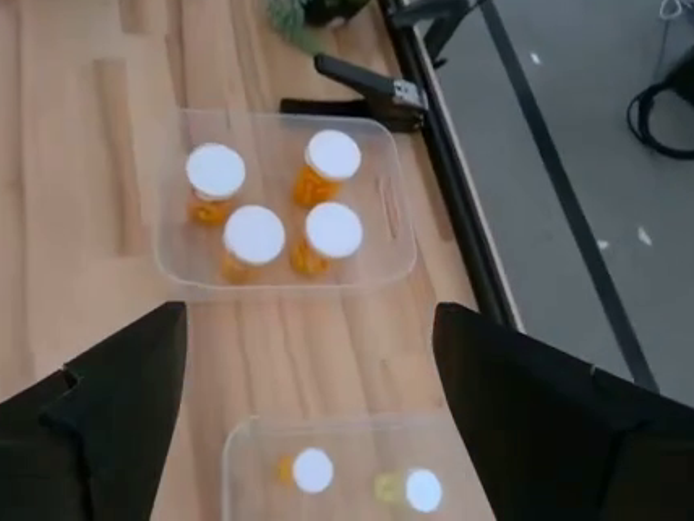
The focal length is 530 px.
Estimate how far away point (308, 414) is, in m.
0.419
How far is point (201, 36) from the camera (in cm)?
54.0
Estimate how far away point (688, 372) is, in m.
1.487
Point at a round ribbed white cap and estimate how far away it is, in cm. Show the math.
Position in the image: (312, 465)
Edge pixels: (292, 470), (333, 470)
Apparent size = 333 - 292 = 41 px
Real size ≈ 2.7 cm
Distance from the camera = focal length * real size / apparent size = 530 * 2.7 / 41 = 34.9 cm
